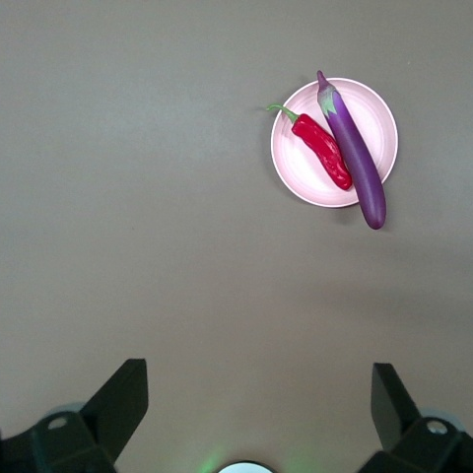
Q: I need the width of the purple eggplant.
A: 0.037 m
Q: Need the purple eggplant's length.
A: 0.248 m
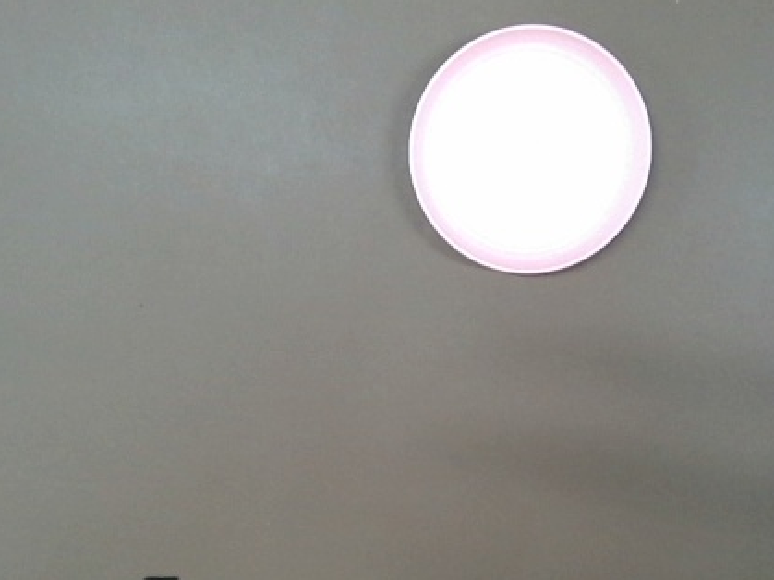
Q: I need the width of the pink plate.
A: 0.198 m
